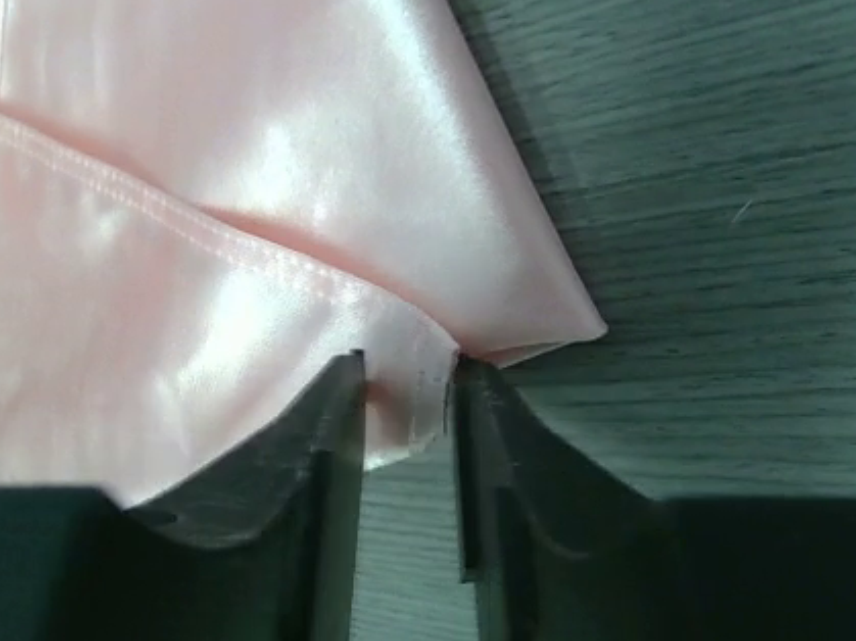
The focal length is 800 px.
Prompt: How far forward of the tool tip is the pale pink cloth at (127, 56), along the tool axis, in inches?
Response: ~3 inches

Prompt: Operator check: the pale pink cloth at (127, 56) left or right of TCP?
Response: left

